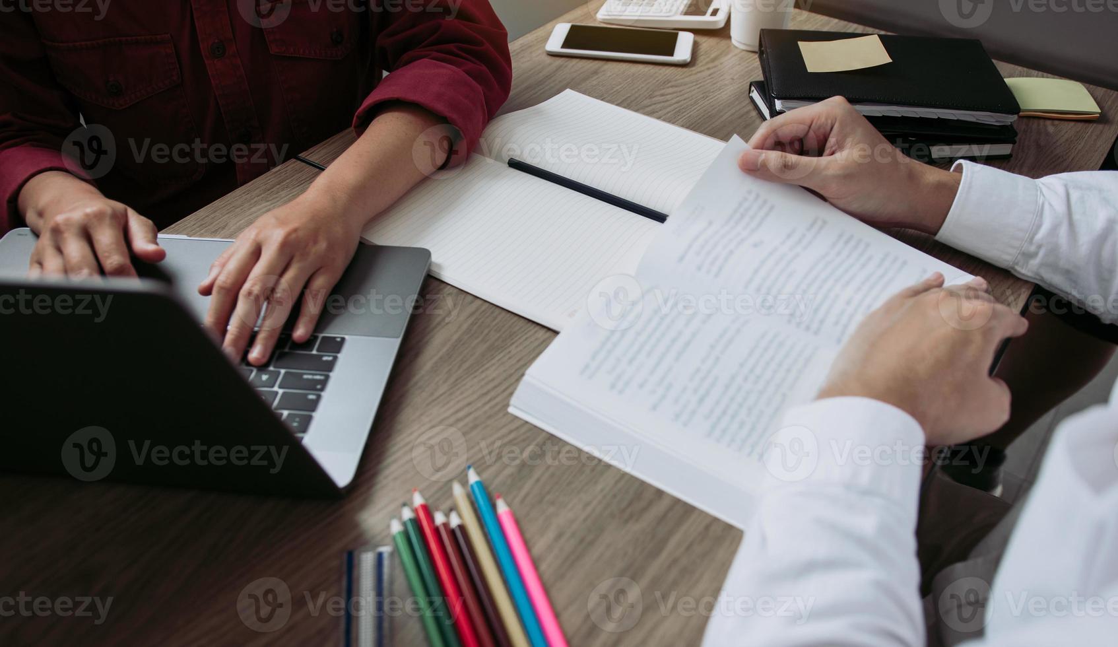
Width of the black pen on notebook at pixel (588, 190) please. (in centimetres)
0.7

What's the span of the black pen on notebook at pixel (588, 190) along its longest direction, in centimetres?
12.8

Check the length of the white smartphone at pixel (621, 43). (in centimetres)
14.4

